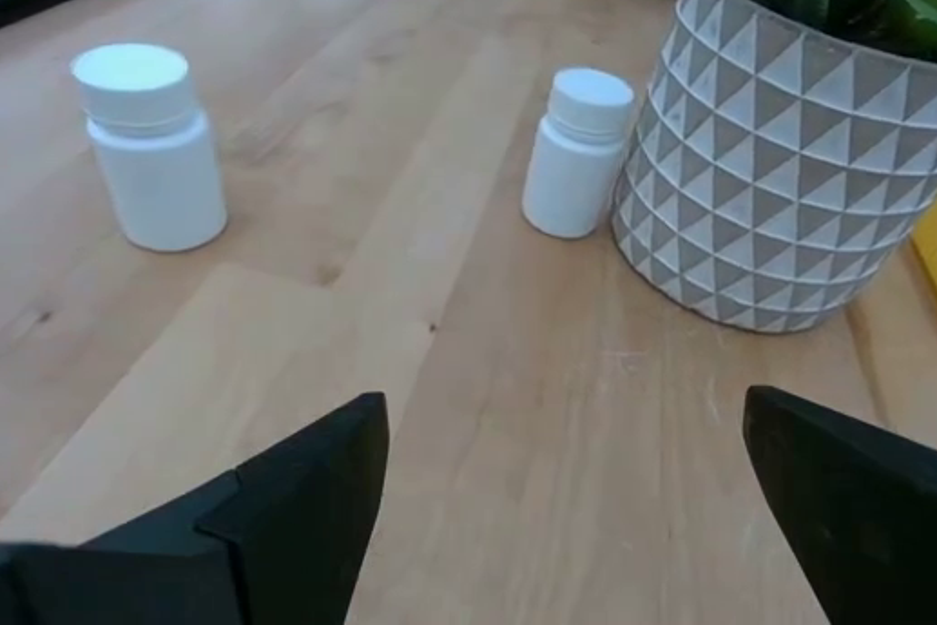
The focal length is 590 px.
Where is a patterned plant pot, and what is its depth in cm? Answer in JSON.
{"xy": [807, 134], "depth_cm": 20.1}
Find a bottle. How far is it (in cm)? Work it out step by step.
Location: (147, 125)
Opposite edges: (120, 44), (188, 249)
Apparent size = √((188 − 120)² + (249 − 44)²) = 216 px
True size ≈ 7.7 cm
Depth = focal length × true size / apparent size = 590 × 7.7 / 216 = 21.0 cm
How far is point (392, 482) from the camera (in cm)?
18.8
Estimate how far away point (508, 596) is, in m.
0.17
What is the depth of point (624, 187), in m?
0.28
